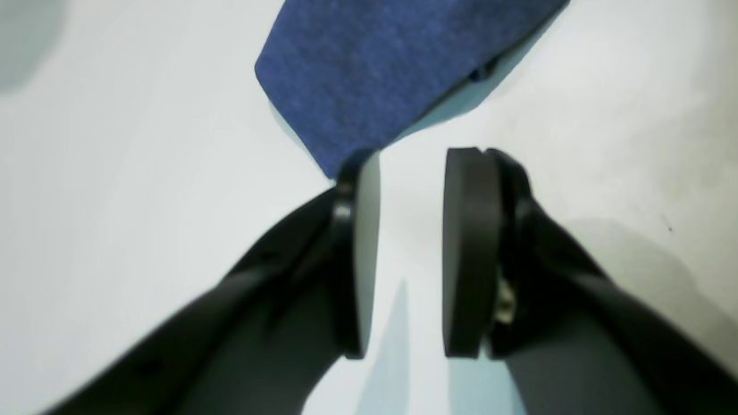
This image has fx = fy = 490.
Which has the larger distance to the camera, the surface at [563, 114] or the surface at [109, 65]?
That's the surface at [109, 65].
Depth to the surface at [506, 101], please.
The depth is 15.7cm.
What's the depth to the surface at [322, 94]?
The depth is 17.5cm.
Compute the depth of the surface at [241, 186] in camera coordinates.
I'd estimate 18.1cm.
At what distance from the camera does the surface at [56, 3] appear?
That's 22.9cm.
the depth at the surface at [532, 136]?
About 15.2cm from the camera.
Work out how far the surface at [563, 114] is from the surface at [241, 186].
Straight line: 11.4cm.
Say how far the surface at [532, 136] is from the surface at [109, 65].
The distance is about 17.2cm.
